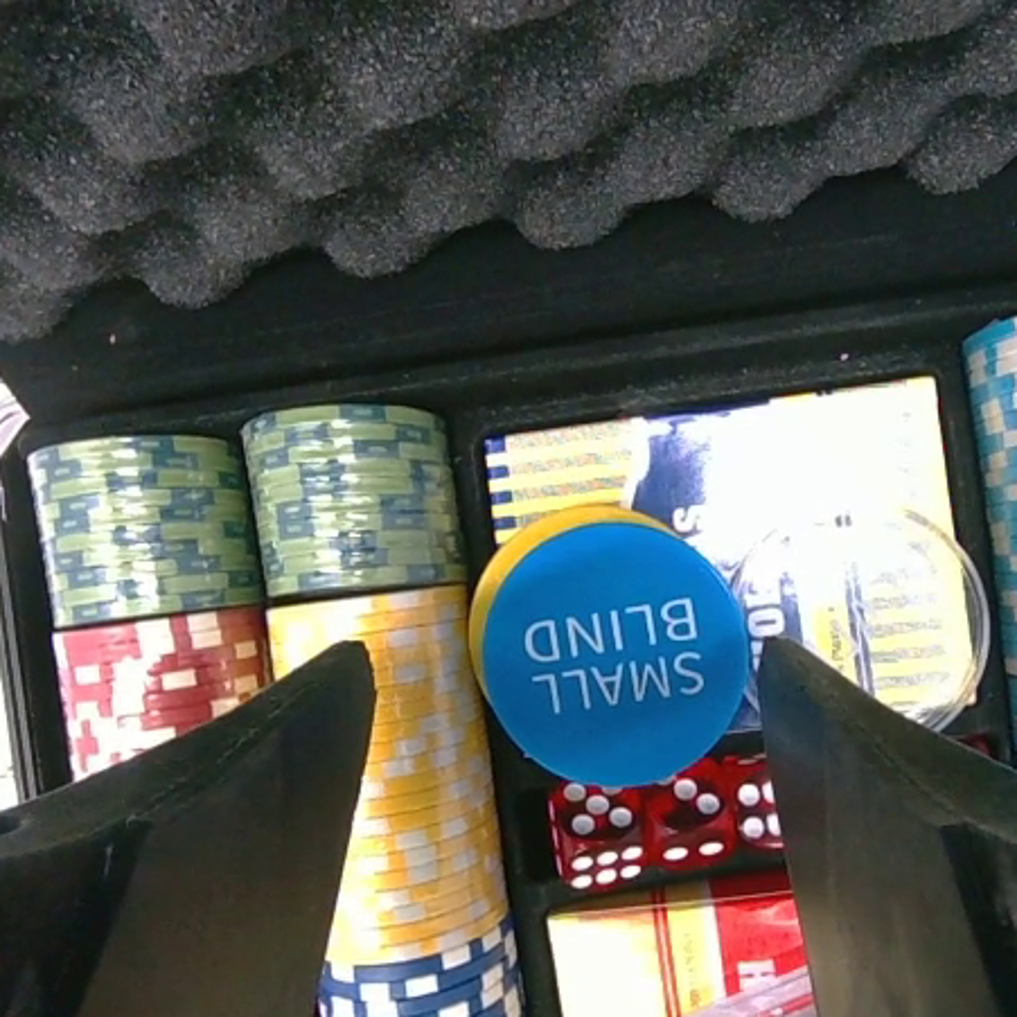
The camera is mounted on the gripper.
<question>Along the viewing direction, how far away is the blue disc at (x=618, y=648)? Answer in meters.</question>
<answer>approximately 0.155 meters</answer>
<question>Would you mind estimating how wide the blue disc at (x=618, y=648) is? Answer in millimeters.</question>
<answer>approximately 47 millimeters</answer>
